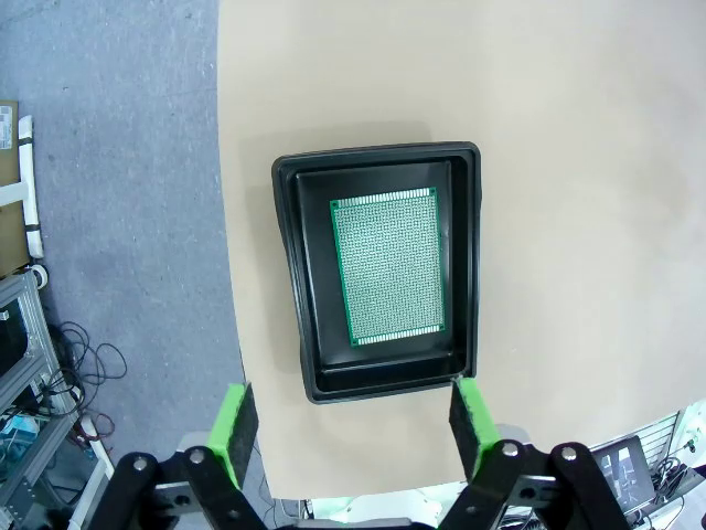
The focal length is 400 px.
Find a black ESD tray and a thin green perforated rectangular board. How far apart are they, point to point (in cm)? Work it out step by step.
Black ESD tray: pixel (339, 372), depth ≈ 31.9 cm
Thin green perforated rectangular board: pixel (386, 232), depth ≈ 29.1 cm
Difference across the image ≈ 11.8 cm
Depth difference = 31.9 - 29.1 = 2.8 cm
Distance = sqrt(difference across the image^2 + depth difference^2) = sqrt(11.8^2 + 2.8^2) = 12.1 cm
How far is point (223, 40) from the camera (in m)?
0.238
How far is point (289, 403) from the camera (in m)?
0.334
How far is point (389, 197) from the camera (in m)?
0.283
